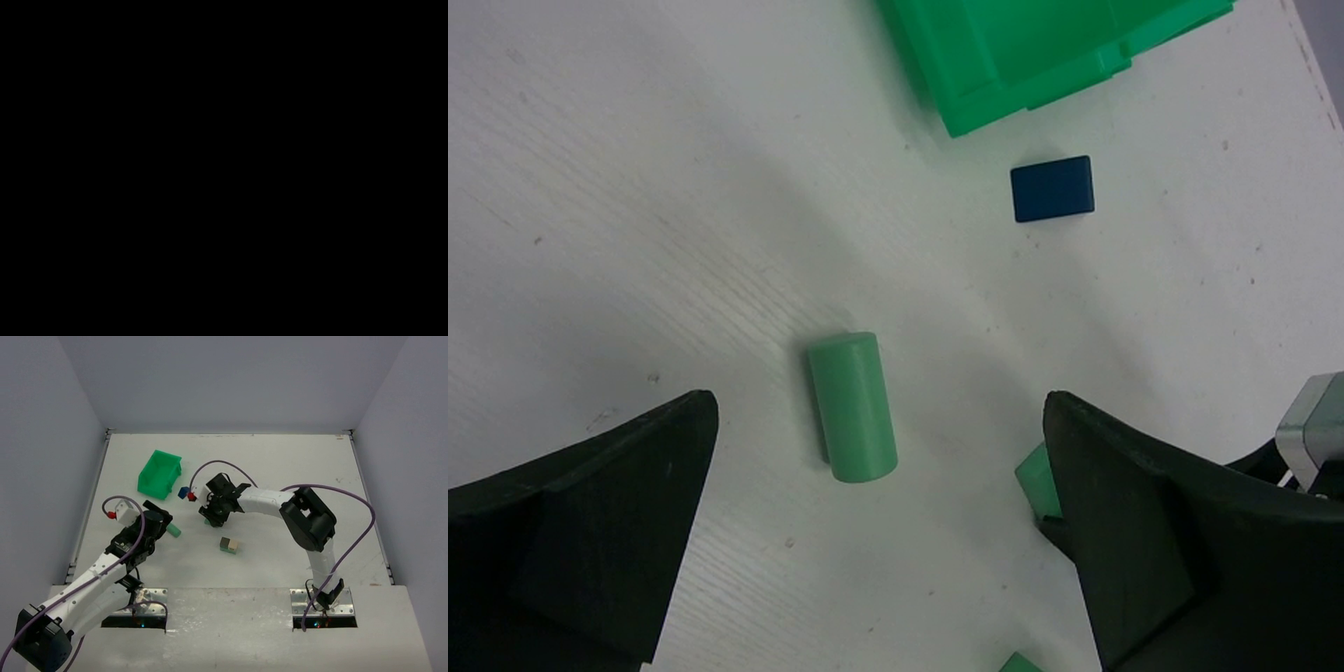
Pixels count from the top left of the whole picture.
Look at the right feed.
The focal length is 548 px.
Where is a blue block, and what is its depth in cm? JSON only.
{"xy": [1050, 189], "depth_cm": 28.9}
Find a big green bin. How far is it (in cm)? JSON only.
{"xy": [1036, 57], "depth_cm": 22.2}
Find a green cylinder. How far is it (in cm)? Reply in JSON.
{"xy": [852, 407], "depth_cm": 21.9}
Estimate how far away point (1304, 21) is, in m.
0.451
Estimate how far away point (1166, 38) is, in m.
0.234
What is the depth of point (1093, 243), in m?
0.328
